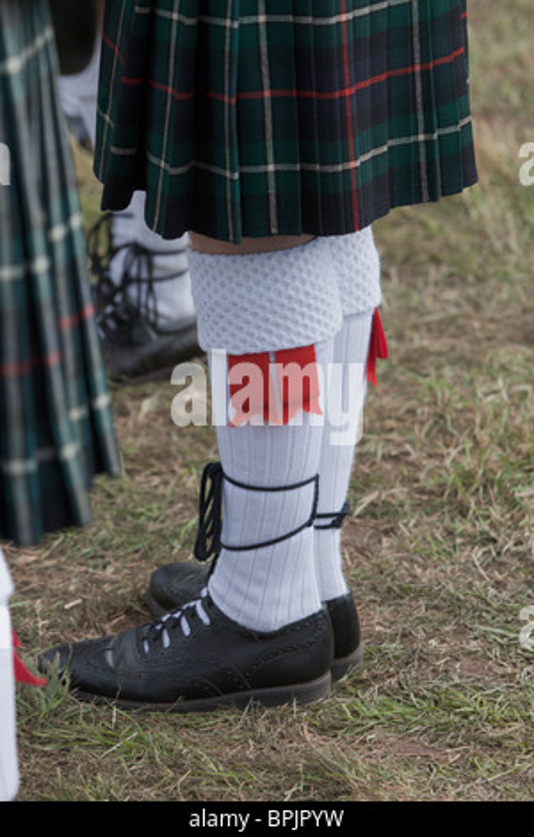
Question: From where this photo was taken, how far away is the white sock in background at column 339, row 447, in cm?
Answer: 195.3 centimetres

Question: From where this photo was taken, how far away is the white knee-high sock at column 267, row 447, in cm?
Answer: 184.8 centimetres

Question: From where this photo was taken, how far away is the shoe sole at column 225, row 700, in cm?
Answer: 197.0 centimetres

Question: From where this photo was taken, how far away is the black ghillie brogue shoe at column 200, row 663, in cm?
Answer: 196.3 centimetres

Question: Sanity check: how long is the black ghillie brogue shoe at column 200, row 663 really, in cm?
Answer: 29.5 centimetres

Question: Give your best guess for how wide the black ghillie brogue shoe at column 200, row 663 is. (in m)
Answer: 0.113 metres

